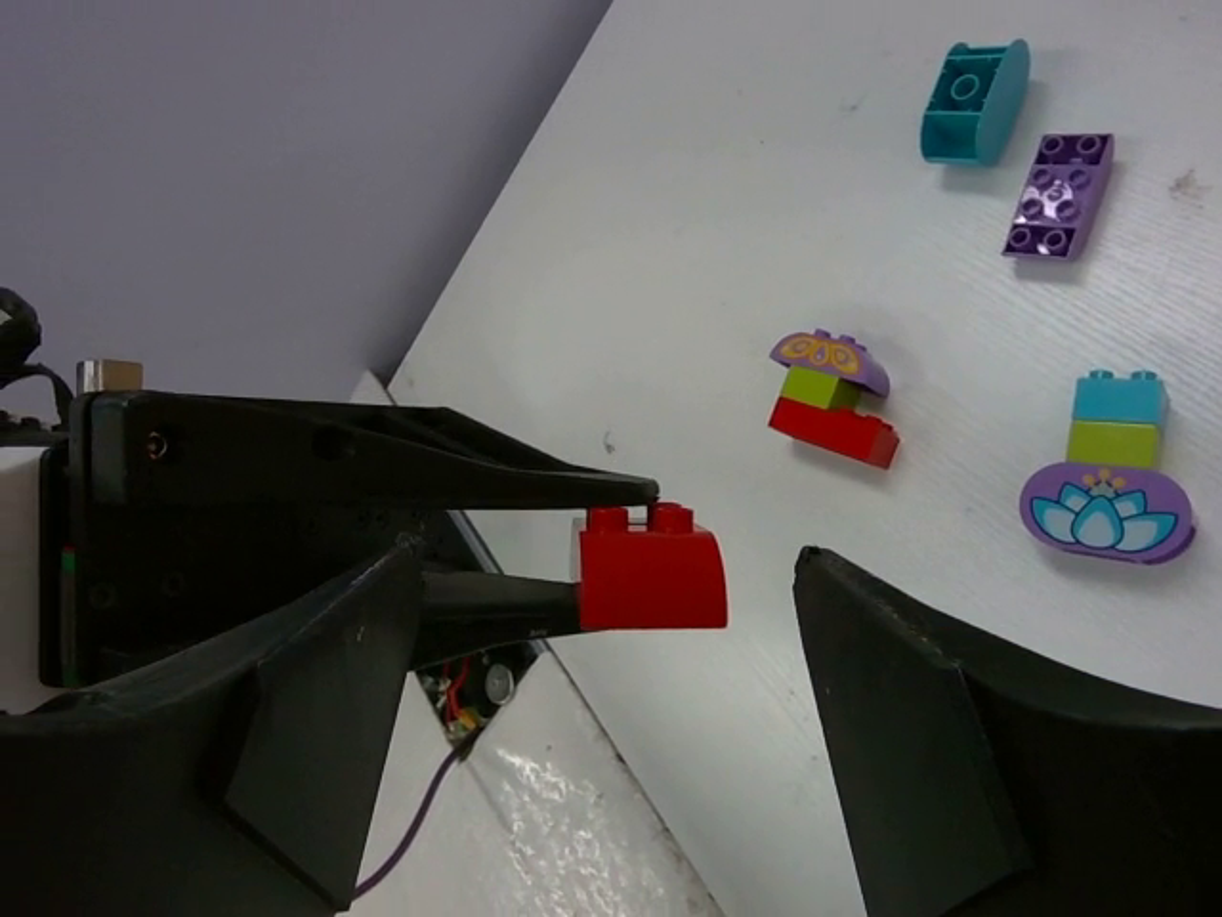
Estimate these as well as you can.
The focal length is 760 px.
### Tell me the width of the purple brick located at column 1066, row 180 in the real world.
3.5 cm

### I'd like the real length of the purple brick located at column 1066, row 180, please.
6.1 cm

### Judging from the image, how far is the purple brick located at column 1066, row 180 from the lime brick located at column 821, row 390?
15.2 cm

